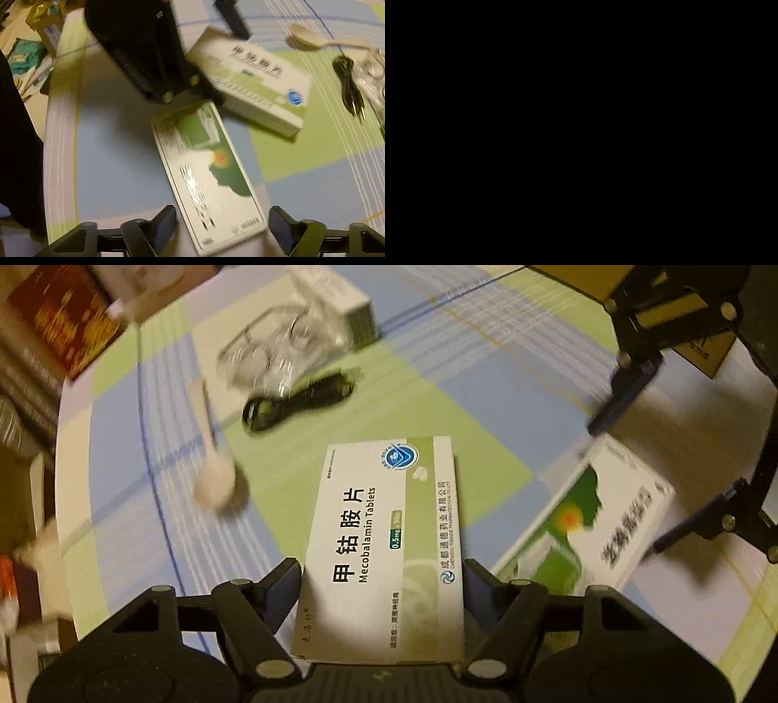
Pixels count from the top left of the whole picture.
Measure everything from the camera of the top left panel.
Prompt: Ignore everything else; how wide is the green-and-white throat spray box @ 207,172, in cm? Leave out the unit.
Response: 5.4

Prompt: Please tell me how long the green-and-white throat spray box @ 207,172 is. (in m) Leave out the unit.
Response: 0.112

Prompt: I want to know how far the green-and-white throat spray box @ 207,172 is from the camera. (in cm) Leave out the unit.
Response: 17.0

